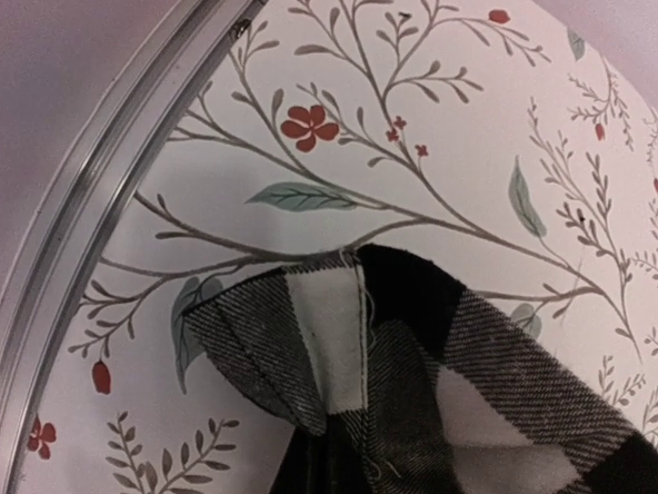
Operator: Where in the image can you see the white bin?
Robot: Not in the image
Operator: I need the actual distance from the point at [147, 345] to the point at [471, 120], not the on-screen one. Roughly is fine.
Robot: 0.12 m
Operator: Where in the image can you see the metal rail?
Robot: [89, 249]
Operator: Are the camera and the point at [115, 226] more than 0.05 m apart? (Y/N)
Robot: Y
